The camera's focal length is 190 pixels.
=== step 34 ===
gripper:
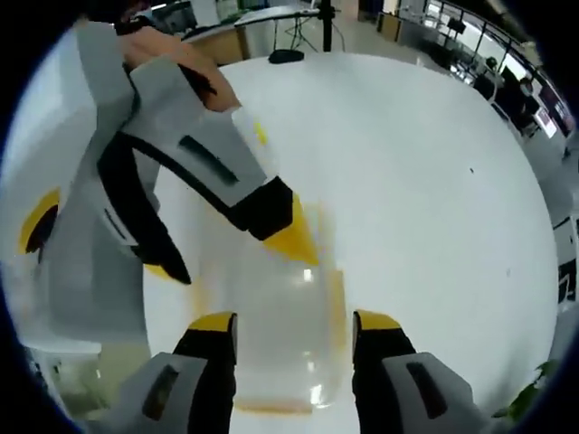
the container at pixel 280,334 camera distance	18 cm.
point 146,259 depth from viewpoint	11 cm.
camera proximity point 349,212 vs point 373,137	Point 349,212.
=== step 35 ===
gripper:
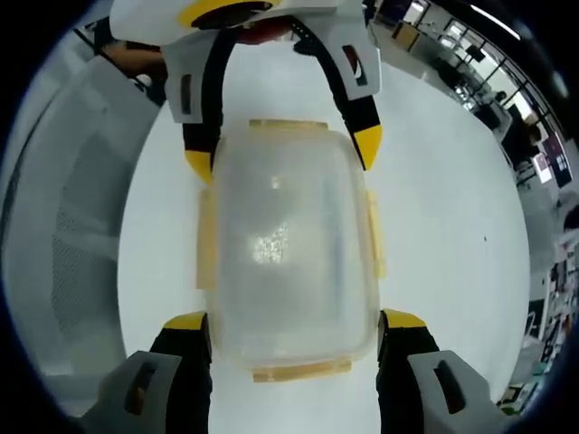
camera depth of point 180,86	8 cm.
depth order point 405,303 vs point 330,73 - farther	Point 405,303.
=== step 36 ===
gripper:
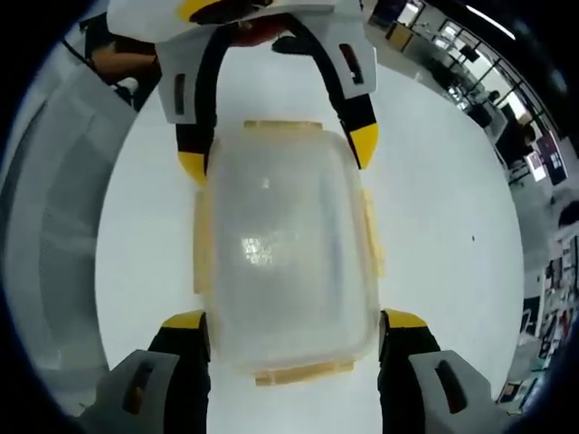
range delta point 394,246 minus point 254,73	-5 cm.
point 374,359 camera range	16 cm.
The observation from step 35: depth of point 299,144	17 cm.
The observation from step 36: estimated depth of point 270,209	15 cm.
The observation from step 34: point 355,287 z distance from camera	20 cm.
